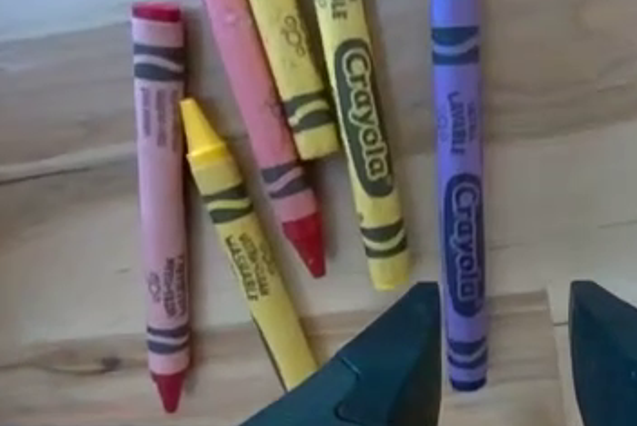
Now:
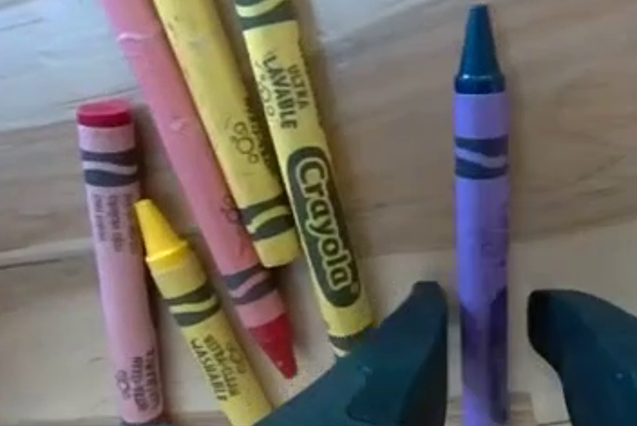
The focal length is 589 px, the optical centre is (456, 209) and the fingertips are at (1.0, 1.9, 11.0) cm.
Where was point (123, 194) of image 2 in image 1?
[171, 90]
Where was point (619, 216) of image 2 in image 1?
[633, 112]
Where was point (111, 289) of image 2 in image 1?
[149, 186]
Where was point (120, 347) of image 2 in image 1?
[153, 248]
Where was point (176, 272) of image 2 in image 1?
[215, 168]
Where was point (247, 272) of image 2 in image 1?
[284, 167]
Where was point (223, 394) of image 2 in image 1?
[254, 293]
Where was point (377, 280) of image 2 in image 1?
[408, 177]
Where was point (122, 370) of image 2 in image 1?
[153, 273]
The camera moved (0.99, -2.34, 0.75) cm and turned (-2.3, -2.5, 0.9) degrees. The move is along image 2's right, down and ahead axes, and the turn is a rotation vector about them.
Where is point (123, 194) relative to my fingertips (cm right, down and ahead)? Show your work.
Same point in image 1: (171, 90)
Lens distortion: small
Without the rotation = (171, 90) rotated by (2.3, 2.5, -0.9) degrees = (198, 72)
Shift in y = 72 - 194 = -122 px
Pixels from centre = 72 - 209 = -137 px
Depth = (focal length · move down - pixels from centre · move ahead) / shift = (589 · (-2.34) - (-137) · 0.75) / (-122) = (-1378.26 - (-102.75)) / (-122) = -1275.51 / (-122) = 10.5 cm
Right of the camera = (x - centre x) · depth / focal length = (123 - 456) · 10.5 / 589 = -5.9 cm
Down from the camera = (y - centre y) · depth / focal length = (194 - 209) · 10.5 / 589 = -0.3 cm
From the fingertips = (right, down, depth) - fingertips = (-5.9, -0.3, 10.5) - (1.0, 1.9, 11.0) = (-6.9, -2.2, -0.5) cm
Would the fingertips close on that exact spot? no
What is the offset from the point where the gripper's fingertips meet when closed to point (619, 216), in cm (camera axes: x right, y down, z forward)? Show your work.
Same point in image 1: (633, 112)
Lens distortion: small
Without the rotation = (633, 112) rotated by (2.3, 2.5, -0.9) degrees = (661, 83)
Shift in y = 83 - 216 = -133 px
Pixels from centre = 83 - 209 = -126 px
Depth = (focal length · move down - pixels from centre · move ahead) / shift = (589 · (-2.34) - (-126) · 0.75) / (-133) = (-1378.26 - (-94.5)) / (-133) = -1283.76 / (-133) = 9.7 cm
Right of the camera = (x - centre x) · depth / focal length = (619 - 456) · 9.7 / 589 = 2.7 cm
Down from the camera = (y - centre y) · depth / focal length = (216 - 209) · 9.7 / 589 = 0.1 cm
From the fingertips = (right, down, depth) - fingertips = (2.7, 0.1, 9.7) - (1.0, 1.9, 11.0) = (1.7, -1.8, -1.3) cm
Would the fingertips close on that exact spot? no
